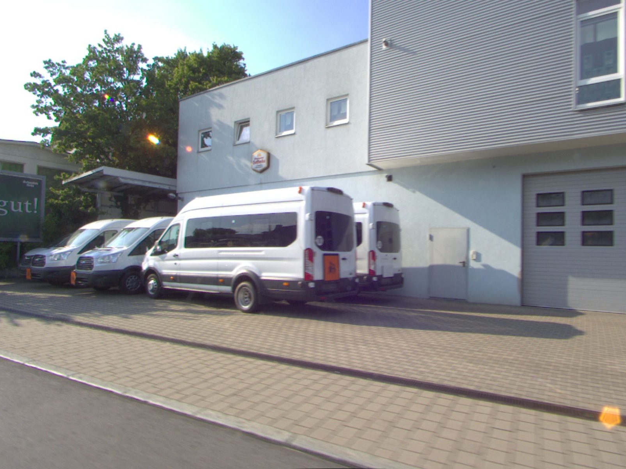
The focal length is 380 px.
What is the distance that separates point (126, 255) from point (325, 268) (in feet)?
23.0

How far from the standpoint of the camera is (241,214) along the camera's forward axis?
29.7 feet

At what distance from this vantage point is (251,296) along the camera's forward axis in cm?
861

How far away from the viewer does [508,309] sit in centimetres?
963

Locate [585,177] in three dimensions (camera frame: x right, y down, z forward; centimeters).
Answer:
(700, -141, 945)

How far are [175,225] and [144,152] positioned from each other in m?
10.6

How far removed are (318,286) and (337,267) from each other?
0.71 metres

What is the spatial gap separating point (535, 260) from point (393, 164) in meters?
4.85

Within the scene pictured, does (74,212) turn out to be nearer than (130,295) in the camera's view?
No

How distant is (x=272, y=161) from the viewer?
15603 mm

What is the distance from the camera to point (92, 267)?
38.4 ft

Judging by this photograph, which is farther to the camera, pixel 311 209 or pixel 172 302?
pixel 172 302

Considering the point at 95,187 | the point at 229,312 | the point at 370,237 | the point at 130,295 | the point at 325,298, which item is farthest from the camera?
the point at 95,187

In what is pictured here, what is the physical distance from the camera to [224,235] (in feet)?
30.0

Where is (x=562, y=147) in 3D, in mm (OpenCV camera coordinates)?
(6252, -2095, 9260)

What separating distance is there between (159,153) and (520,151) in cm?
1691

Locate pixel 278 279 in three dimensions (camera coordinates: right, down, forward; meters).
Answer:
(-0.73, 0.93, 8.22)

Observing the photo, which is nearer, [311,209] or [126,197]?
[311,209]

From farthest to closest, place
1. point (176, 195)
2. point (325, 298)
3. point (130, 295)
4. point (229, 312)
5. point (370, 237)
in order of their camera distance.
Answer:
point (176, 195), point (130, 295), point (370, 237), point (229, 312), point (325, 298)

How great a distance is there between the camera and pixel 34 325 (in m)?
7.40

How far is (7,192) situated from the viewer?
1698cm

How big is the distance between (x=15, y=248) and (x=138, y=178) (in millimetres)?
5689

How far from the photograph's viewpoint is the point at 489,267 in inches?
414
